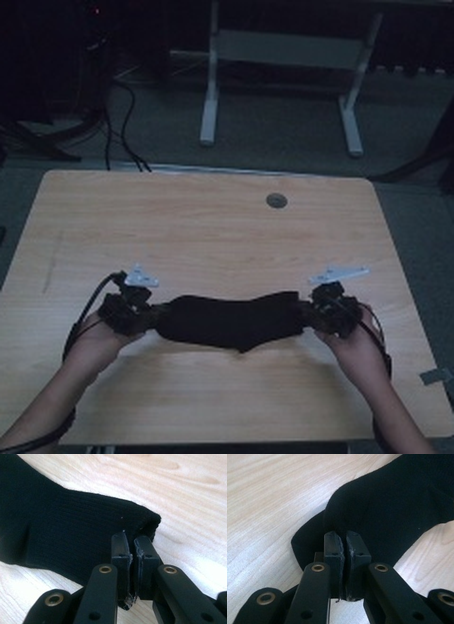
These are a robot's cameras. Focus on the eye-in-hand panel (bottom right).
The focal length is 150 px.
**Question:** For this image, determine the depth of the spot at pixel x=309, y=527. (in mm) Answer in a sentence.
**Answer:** The spot at pixel x=309, y=527 lies at roughly 142mm from the camera.

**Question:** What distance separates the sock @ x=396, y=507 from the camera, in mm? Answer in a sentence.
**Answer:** From the viewpoint of this photo, the sock @ x=396, y=507 is 177mm away.

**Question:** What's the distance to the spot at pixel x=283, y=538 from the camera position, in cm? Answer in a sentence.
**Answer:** The range from the camera to the spot at pixel x=283, y=538 is 14.7cm.

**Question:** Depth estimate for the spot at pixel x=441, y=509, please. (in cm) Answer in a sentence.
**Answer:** The spot at pixel x=441, y=509 lies at roughly 19.1cm from the camera.

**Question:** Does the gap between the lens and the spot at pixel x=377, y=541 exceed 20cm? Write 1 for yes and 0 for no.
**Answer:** 0

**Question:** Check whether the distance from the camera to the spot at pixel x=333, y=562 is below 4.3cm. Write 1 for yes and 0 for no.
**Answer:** 0

